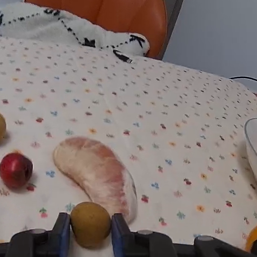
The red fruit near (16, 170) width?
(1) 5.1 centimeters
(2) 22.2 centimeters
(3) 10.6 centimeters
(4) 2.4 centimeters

4

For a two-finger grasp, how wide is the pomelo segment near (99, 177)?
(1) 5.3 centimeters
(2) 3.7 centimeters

2

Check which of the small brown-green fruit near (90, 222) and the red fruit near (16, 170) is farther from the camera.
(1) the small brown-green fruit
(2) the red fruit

2

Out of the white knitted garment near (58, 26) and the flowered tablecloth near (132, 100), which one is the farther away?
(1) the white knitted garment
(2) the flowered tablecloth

1

